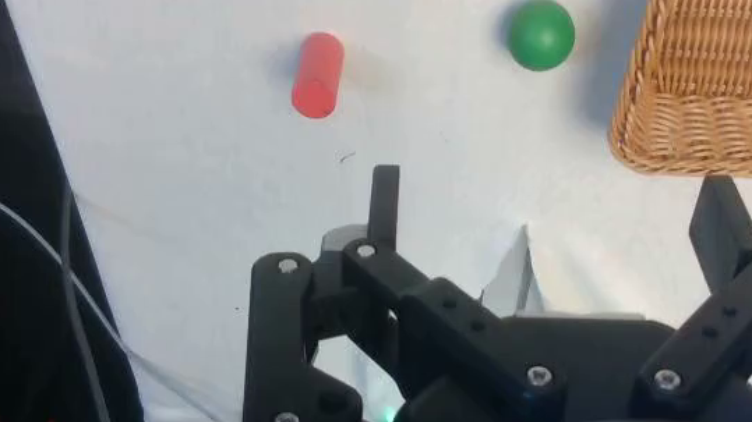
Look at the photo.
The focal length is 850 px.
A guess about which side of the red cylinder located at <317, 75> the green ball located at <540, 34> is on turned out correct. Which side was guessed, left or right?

Right

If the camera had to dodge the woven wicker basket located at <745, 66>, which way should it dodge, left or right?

Left

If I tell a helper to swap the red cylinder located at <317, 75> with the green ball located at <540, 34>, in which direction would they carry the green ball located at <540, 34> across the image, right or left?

Left

